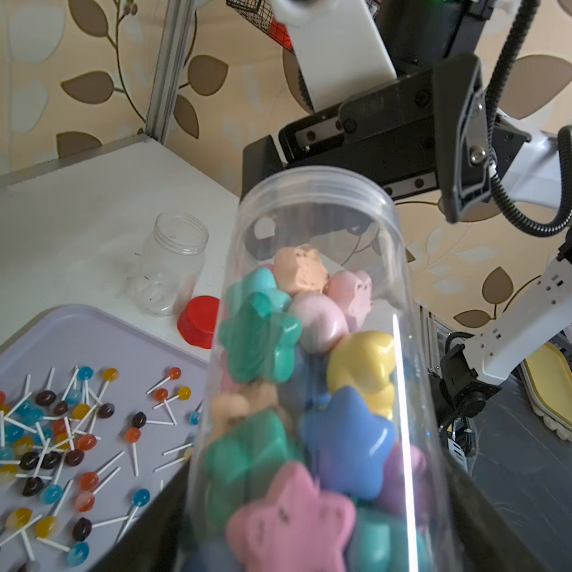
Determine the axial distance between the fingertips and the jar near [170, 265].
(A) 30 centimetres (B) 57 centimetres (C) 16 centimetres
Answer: A
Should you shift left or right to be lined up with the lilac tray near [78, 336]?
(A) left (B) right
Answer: A
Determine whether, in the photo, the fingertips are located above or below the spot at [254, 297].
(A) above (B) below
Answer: B
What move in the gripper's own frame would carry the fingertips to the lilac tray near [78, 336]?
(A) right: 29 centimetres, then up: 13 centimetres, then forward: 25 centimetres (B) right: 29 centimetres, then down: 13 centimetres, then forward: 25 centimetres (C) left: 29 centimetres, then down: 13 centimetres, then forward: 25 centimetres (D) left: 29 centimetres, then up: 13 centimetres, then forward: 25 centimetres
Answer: C
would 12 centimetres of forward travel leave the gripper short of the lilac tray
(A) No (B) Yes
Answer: B
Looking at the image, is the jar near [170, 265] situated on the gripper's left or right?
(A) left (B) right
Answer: A
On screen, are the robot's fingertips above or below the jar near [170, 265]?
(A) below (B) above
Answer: A
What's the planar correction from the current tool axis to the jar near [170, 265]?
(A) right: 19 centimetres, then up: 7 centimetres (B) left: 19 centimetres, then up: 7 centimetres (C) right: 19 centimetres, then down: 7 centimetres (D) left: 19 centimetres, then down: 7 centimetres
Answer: D
